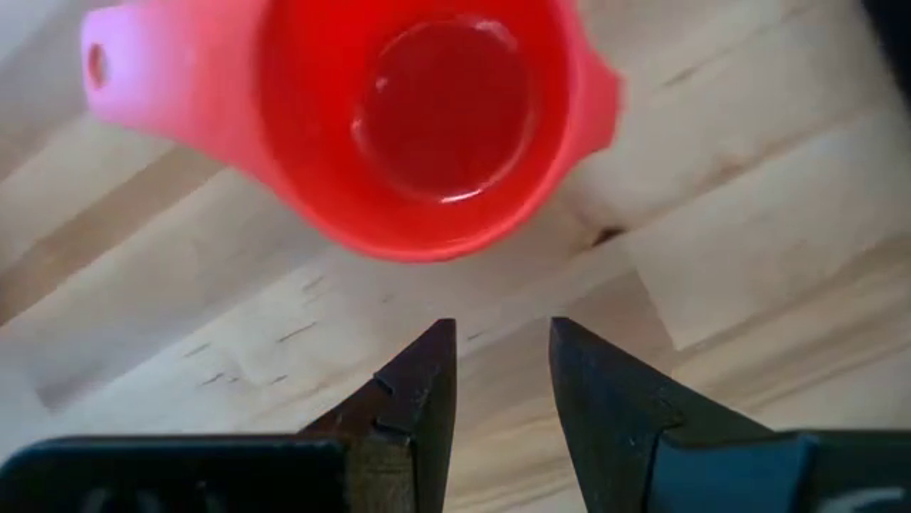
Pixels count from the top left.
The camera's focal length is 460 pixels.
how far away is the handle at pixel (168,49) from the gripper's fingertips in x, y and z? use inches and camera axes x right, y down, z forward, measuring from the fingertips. (-3.4, -2.8, 0.2)
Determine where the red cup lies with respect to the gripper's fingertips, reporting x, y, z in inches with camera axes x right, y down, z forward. (-1.1, -2.6, 1.7)
